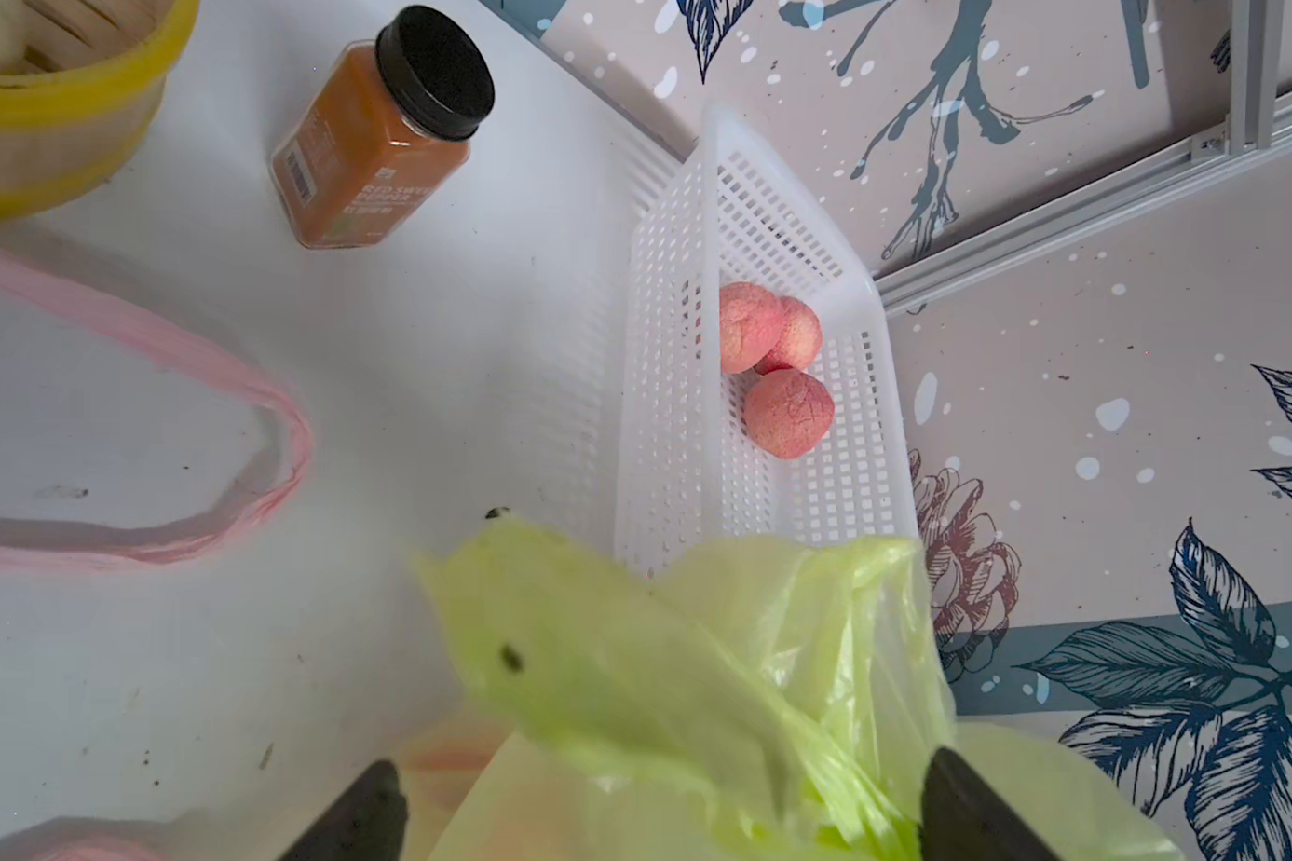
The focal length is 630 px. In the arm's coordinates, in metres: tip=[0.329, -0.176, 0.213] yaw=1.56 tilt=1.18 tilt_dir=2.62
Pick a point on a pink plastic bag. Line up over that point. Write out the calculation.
Pink plastic bag: at (126, 857)
Where the gripper would land: (205, 778)
Offset right in the image ≈ -0.016 m
Offset up in the image ≈ -0.020 m
Image right, in the arm's axes = (cos(yaw), sin(yaw)) = (cos(1.56), sin(1.56)) = (0.011, 1.000)
Image up, in the arm's axes = (-sin(yaw), cos(yaw)) = (-1.000, 0.011)
Move = offset right × image right + offset up × image up = -0.016 × (0.011, 1.000) + (-0.020) × (-1.000, 0.011) = (0.020, -0.016) m
Goal = tip + move = (0.329, -0.176) + (0.020, -0.016) = (0.349, -0.192) m
Distance to move = √(0.020² + (-0.016)²) = 0.026 m
Lined up to begin with (within 0.02 m)? 0.026 ≥ 0.02, so no
